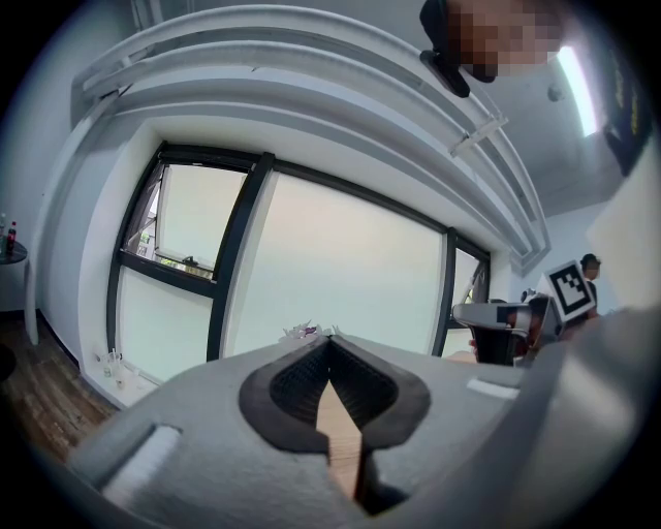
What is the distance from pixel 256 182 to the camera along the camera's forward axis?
0.811m

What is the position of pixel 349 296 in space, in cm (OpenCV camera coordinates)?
(12.0, 22.0, 100.6)

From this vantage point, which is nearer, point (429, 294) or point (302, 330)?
point (302, 330)

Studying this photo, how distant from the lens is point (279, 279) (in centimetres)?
90.2

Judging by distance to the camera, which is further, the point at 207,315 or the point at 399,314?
the point at 399,314

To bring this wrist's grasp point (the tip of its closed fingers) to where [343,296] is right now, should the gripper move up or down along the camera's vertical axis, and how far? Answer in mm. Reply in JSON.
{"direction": "down", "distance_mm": 163}

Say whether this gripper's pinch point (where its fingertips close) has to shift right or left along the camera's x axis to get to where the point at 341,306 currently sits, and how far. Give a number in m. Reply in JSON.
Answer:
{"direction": "right", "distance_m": 0.057}

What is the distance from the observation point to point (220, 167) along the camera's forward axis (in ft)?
2.618

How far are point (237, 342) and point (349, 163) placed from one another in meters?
1.273

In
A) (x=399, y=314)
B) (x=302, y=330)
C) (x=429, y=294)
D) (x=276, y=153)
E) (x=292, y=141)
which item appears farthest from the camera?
(x=429, y=294)

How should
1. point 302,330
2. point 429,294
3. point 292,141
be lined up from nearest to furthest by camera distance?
point 302,330
point 292,141
point 429,294

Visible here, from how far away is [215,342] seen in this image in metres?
0.669

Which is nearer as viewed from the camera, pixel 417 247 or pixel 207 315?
pixel 207 315

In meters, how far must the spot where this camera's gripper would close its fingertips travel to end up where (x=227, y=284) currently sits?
0.823

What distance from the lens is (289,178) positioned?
0.971 metres

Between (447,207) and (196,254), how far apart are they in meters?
1.796

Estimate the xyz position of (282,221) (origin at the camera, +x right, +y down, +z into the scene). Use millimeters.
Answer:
(-305, -256, 937)

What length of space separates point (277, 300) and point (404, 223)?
1.102 m

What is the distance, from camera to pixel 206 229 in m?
0.854

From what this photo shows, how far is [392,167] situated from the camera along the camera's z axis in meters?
0.788

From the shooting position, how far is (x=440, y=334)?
3.678 ft

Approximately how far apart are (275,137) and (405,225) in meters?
1.106

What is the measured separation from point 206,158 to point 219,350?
1.190 m

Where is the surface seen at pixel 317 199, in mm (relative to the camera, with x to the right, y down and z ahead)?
(-92, -422, 1008)

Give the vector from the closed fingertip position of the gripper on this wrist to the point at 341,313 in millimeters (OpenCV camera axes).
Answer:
(57, 277, 870)

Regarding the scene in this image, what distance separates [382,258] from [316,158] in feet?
2.632

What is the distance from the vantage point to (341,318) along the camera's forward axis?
3.206 feet
